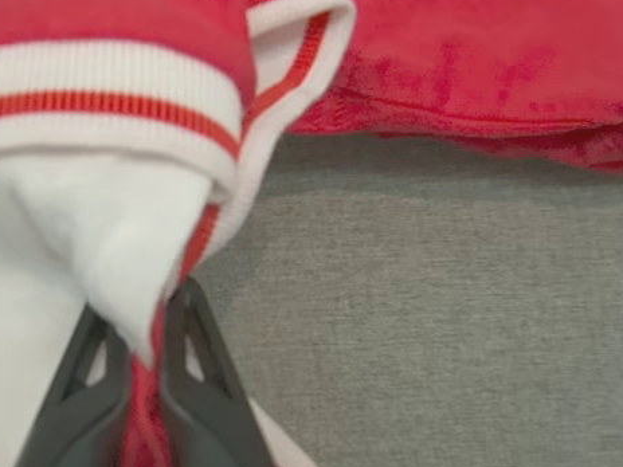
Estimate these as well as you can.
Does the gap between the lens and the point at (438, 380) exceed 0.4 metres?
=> no
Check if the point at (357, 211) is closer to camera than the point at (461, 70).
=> no
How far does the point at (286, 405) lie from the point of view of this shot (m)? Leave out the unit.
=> 0.188
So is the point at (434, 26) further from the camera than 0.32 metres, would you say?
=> no
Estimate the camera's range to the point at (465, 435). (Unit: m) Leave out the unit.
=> 0.197
